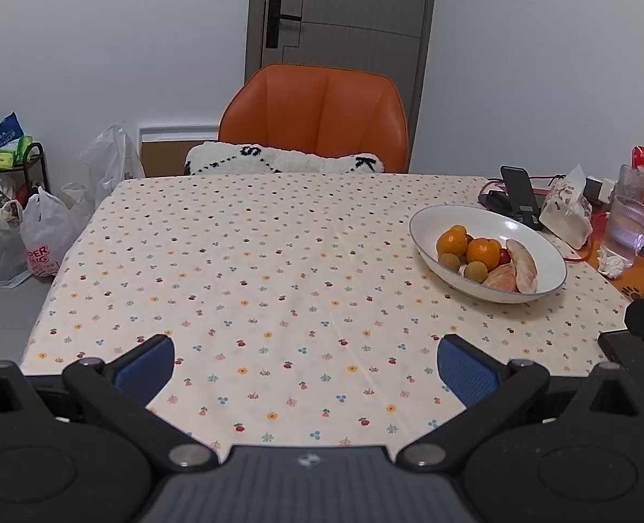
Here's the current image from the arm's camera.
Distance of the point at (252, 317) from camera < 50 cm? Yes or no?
yes
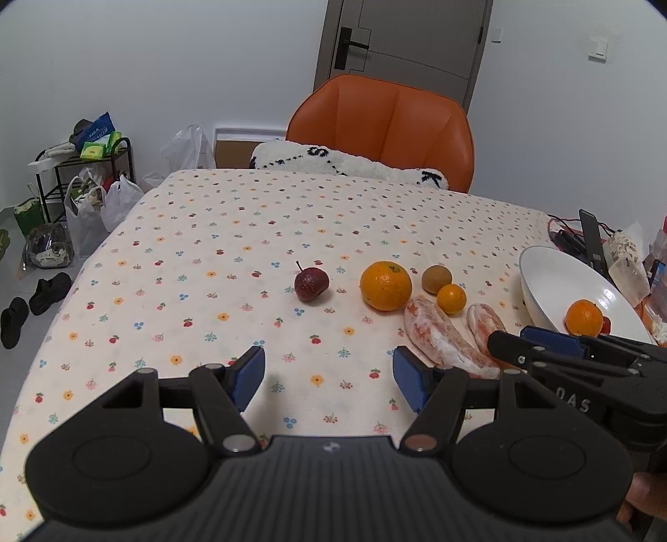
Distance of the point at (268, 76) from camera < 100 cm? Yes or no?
no
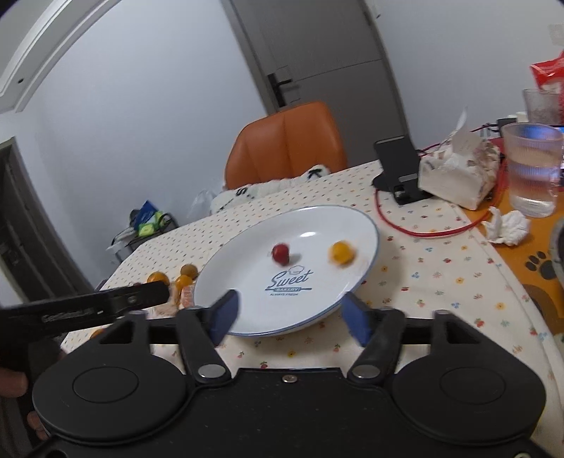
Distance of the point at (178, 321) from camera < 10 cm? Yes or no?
yes
